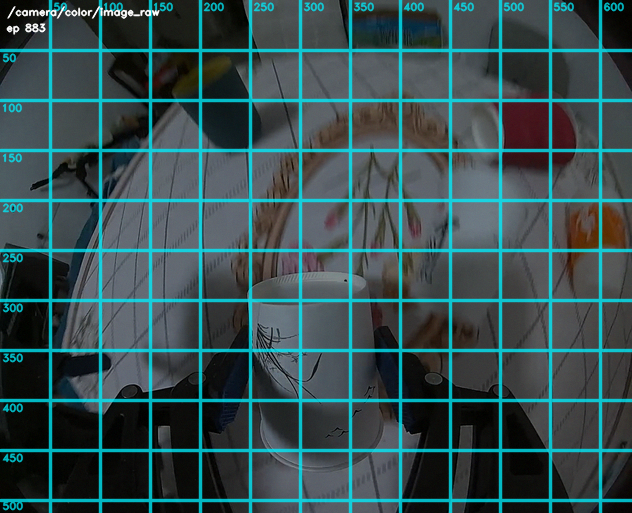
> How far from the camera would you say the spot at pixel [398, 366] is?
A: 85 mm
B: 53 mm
A
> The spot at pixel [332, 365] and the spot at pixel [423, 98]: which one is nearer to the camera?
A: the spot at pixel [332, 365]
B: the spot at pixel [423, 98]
A
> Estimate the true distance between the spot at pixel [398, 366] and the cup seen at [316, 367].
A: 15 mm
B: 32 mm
B
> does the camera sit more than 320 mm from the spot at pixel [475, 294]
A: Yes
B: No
B
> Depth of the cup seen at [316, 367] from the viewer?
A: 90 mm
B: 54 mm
A
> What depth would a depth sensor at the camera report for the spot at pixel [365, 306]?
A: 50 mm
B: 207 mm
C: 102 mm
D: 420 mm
C
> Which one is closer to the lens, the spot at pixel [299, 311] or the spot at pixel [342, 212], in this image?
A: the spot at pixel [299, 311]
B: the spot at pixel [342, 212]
A
